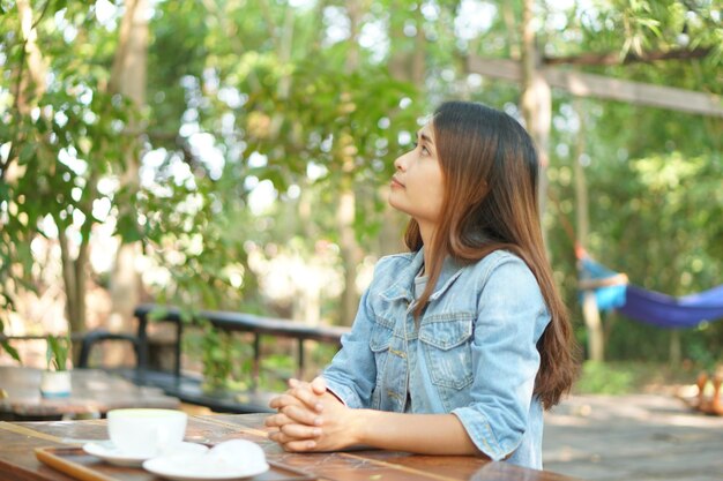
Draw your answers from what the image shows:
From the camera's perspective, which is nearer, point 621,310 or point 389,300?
point 389,300

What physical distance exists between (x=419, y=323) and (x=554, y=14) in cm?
502

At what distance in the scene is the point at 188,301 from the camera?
14.5 ft

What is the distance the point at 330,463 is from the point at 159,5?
5755 millimetres

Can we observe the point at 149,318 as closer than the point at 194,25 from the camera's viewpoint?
Yes

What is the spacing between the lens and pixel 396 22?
6719 millimetres

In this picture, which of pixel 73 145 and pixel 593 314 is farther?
pixel 593 314

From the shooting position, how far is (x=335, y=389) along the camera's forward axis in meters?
1.76

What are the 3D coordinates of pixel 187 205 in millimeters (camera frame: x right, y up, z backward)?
(-617, 123, -3977)

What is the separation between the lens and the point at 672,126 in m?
11.2

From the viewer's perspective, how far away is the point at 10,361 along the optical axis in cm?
884

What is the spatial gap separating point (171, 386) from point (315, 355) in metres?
7.19

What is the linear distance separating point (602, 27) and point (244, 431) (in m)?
2.11

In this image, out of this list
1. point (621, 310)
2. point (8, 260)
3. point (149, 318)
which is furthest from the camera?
point (621, 310)

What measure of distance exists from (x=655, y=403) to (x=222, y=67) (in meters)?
5.21

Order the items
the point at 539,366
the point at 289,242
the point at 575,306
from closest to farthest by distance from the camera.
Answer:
the point at 539,366, the point at 289,242, the point at 575,306

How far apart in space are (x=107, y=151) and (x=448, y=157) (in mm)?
2354

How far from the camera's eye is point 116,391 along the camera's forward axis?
3307 millimetres

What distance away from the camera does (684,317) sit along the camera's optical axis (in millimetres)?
8070

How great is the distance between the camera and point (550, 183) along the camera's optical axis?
12742 mm

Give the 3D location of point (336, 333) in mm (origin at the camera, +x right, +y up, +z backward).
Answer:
(-83, -313, -3754)

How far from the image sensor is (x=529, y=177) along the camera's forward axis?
5.70 ft

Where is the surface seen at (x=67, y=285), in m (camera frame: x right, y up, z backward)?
(-1.30, -0.20, -4.94)
